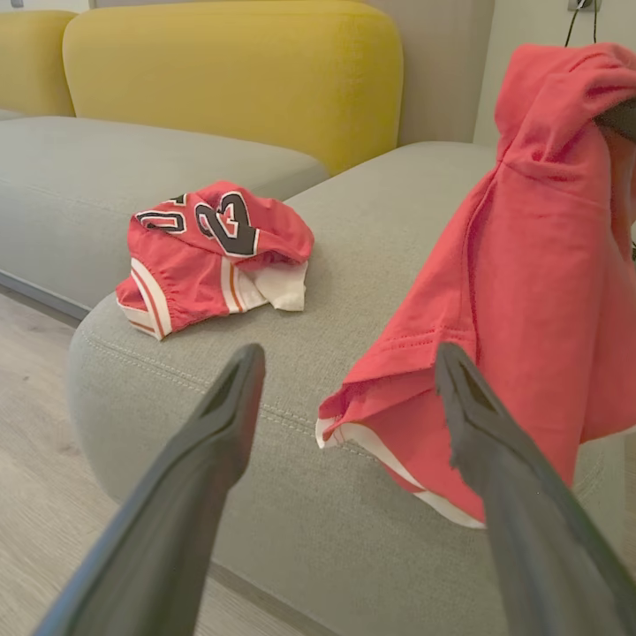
### To look directly at the plain red garment at pixel 549,266, should a person sharing the camera's viewpoint turn left or right?
right

### For the shortest reach from an image edge to the numbered garment at pixel 206,256, should the arm enter from the right or left edge?
left

### If you kept only the pixel columns with index above width / 2, would the numbered garment at pixel 206,256 still be visible?
no

